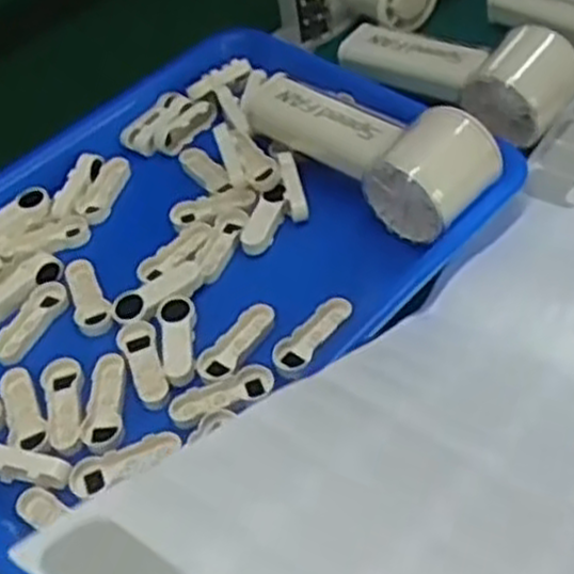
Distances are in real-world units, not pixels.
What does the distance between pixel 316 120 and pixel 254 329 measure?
0.13m

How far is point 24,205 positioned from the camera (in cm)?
50.5

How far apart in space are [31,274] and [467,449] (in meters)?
0.26

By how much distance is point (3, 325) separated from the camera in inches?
17.94

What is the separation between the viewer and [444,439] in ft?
1.10

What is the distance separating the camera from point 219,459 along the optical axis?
27.6 cm

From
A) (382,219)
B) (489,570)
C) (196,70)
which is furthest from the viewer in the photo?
(196,70)

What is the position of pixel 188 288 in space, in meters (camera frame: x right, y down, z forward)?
(-0.051, 0.000, 0.449)

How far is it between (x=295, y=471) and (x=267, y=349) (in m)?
0.15

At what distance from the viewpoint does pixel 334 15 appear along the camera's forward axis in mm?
604

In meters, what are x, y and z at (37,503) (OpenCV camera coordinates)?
(-0.110, 0.095, 0.393)

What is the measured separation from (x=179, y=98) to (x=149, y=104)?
22 millimetres

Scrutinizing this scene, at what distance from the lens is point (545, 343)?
411mm

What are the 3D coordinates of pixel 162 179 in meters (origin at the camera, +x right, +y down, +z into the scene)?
(-0.078, -0.067, 0.533)

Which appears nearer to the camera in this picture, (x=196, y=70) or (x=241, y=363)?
(x=241, y=363)

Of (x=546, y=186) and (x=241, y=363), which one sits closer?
(x=241, y=363)

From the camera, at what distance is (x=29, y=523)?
0.39 meters

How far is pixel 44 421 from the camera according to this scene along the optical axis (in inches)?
16.49

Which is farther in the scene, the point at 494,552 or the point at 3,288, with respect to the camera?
the point at 3,288

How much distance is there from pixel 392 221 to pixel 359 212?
2.5 cm

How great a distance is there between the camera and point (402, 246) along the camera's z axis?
0.47 metres

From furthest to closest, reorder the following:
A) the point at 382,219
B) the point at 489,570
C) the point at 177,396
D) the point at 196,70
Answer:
the point at 196,70
the point at 382,219
the point at 177,396
the point at 489,570

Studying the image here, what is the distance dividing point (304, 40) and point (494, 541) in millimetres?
414
